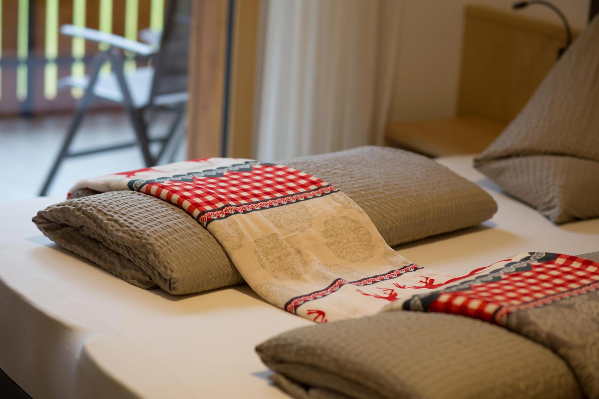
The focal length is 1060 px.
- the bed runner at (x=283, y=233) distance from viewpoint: 1.95 metres
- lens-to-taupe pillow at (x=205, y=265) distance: 1.83 metres
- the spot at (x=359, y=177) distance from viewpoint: 2.22 metres
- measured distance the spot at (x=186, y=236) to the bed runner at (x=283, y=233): 0.19 metres
